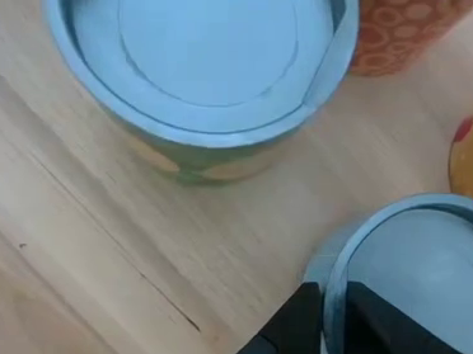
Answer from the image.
### Under 0.052 m from my fingertips to the orange can at pixel column 408, row 29? (yes/no)
No

